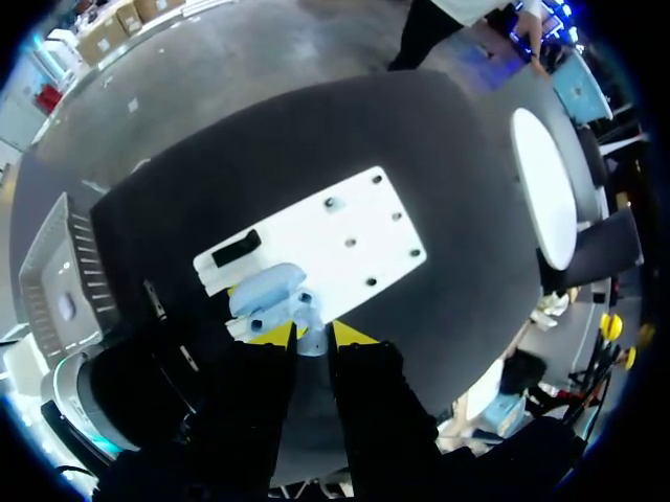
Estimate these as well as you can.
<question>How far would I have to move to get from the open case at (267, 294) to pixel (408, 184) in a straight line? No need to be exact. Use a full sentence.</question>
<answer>The real-world distance between the open case at (267, 294) and pixel (408, 184) is approximately 0.28 metres.</answer>
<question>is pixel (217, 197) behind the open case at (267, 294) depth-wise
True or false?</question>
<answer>true</answer>
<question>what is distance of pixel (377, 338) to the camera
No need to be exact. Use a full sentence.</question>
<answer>The depth at pixel (377, 338) is 0.29 metres.</answer>
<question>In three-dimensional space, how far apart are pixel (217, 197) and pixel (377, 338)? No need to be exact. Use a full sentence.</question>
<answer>The Euclidean distance from pixel (217, 197) to pixel (377, 338) measures 0.30 metres.</answer>
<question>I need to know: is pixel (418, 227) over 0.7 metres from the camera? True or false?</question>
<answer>false</answer>
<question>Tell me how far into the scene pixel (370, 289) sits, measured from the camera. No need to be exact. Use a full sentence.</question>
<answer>The z-distance from the camera to pixel (370, 289) is 0.29 metres.</answer>
